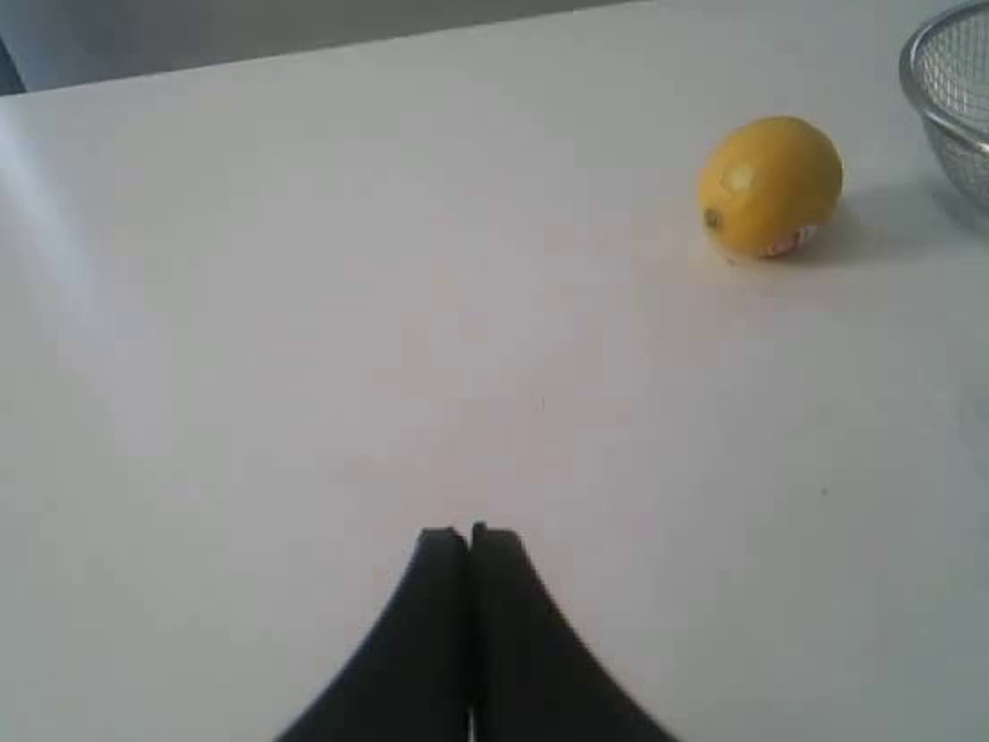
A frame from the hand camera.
> In the picture from the camera on the wrist, what's the up/down difference between the lemon at pixel column 771, row 181 and the gripper's direction line in centimeters?
Up by 1.1 cm.
> The gripper needs to line up with the lemon at pixel column 771, row 181; what side-to-side move does that take?
a) left by 12.9 cm b) right by 12.9 cm
b
> The lemon at pixel column 771, row 181: how far in front of the fingers, along the direction the hand points?
a) 54.0 cm b) 26.9 cm c) 38.1 cm
b
